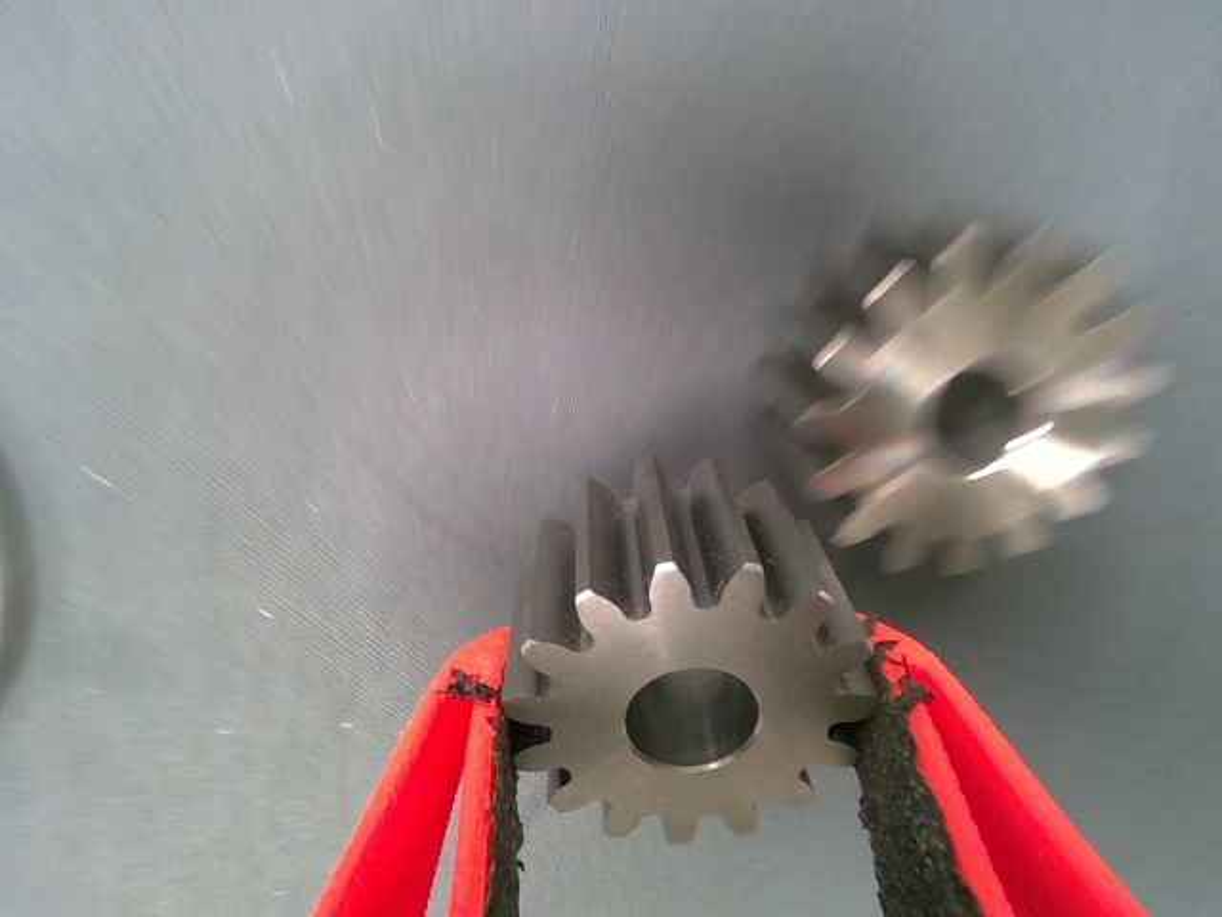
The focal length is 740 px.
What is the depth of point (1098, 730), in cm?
16.8
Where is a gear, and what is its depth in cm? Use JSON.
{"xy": [694, 654], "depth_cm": 7.7}
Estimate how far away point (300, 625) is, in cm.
14.3
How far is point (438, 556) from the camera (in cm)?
14.0
